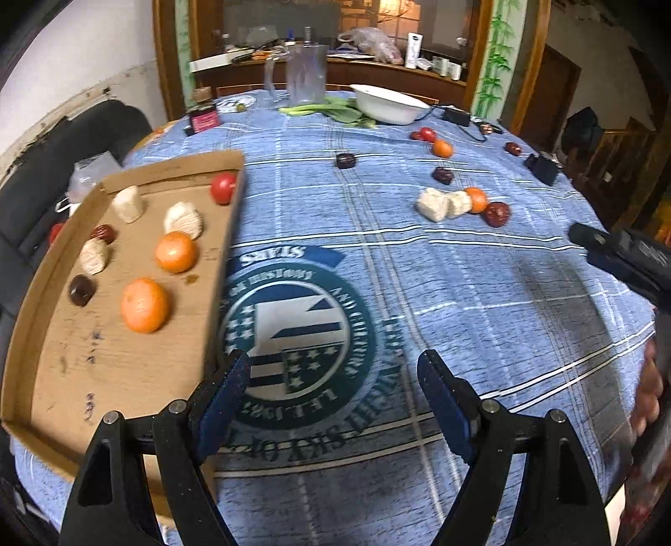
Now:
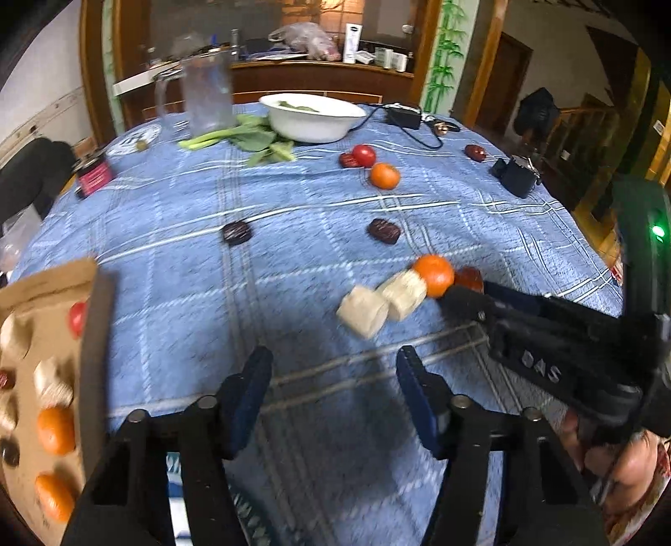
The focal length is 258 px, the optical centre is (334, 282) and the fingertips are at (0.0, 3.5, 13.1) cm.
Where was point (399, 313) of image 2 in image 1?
[454, 208]
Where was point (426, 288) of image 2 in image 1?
[471, 202]
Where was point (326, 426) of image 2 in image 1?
[410, 257]
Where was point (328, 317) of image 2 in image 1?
[410, 208]
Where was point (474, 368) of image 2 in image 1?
[503, 257]
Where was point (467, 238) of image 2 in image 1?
[498, 191]
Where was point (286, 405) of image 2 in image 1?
[385, 244]
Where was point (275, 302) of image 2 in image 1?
[376, 196]
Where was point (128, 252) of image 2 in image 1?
[256, 162]
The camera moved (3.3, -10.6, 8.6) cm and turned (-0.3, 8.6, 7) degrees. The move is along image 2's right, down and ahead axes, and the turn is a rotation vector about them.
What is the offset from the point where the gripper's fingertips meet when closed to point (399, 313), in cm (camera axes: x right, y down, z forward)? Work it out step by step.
In image 1: (454, 208)
Lens distortion: too large to triangulate
Depth ~ 15.6 cm
Right of the camera ~ 4.1 cm
Down from the camera ~ 1.9 cm
From the fingertips = (right, down, depth) - fingertips = (4.1, 1.9, 15.6) - (0.0, 3.5, 13.1) = (4.1, -1.6, 2.5) cm
Between the fingers? no
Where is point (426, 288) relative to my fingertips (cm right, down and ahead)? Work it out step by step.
In image 1: (471, 202)
Lens distortion: too large to triangulate
Depth ~ 16.9 cm
Right of the camera ~ 6.3 cm
Down from the camera ~ 0.4 cm
From the fingertips = (right, down, depth) - fingertips = (6.3, 0.4, 16.9) - (0.0, 3.5, 13.1) = (6.3, -3.1, 3.8) cm
Between the fingers? no
